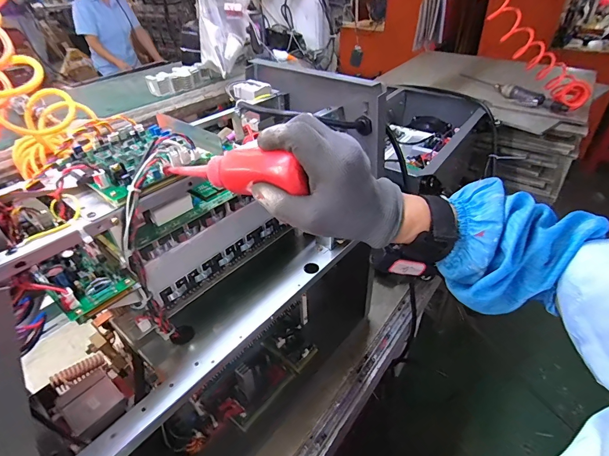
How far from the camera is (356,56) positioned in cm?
118.6

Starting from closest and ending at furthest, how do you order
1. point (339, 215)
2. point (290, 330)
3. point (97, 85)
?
1. point (339, 215)
2. point (290, 330)
3. point (97, 85)

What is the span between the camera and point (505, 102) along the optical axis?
121.9 centimetres

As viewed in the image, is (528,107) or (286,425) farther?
(528,107)

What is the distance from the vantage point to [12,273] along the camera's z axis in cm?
30.1

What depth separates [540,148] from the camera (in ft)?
3.63

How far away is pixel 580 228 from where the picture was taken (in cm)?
31.3

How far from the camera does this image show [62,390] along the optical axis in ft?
1.96

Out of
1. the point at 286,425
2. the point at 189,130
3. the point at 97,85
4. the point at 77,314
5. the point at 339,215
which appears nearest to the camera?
the point at 339,215

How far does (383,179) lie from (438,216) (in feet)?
0.20

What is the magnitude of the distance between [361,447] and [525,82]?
54.13 inches

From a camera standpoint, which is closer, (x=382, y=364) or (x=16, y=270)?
(x=16, y=270)

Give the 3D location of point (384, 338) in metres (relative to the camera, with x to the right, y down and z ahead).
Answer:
(0.185, 0.253, 0.790)

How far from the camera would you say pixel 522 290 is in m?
0.33

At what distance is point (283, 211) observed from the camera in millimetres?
291

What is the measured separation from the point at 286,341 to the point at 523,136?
0.98 metres

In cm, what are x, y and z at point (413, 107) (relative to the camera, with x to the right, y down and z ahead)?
(38.4, -42.4, 121.0)

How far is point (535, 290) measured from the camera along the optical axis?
31.6 cm

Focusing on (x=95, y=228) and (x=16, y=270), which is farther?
(x=95, y=228)

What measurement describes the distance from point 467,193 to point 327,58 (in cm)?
106.2

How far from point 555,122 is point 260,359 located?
1.14m

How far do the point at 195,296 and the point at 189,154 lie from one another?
20.1cm

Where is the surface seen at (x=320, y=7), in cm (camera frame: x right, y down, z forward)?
(5.6, -73.8, 116.6)
